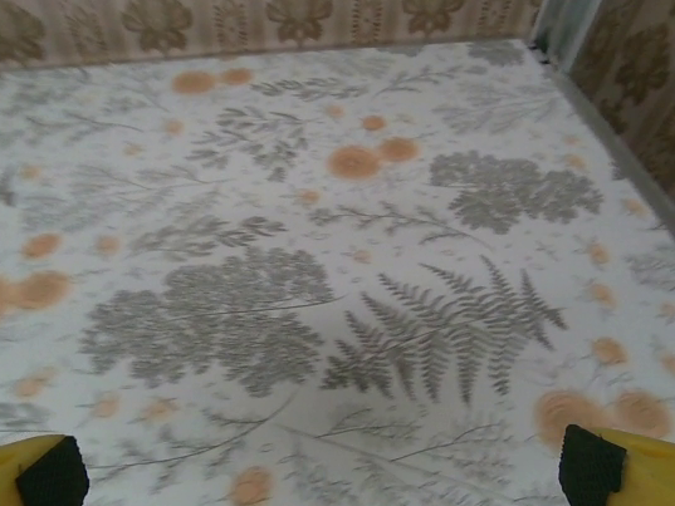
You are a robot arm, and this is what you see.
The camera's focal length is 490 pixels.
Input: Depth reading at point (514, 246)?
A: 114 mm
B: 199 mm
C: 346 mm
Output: C
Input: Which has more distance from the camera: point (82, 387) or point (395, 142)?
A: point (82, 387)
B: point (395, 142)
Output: B
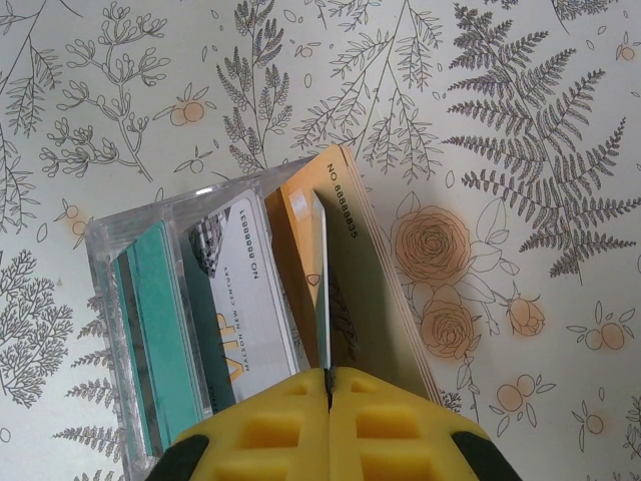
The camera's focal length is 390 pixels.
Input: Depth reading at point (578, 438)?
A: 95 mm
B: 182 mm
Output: B
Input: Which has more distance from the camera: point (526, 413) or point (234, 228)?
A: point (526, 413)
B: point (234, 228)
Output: A
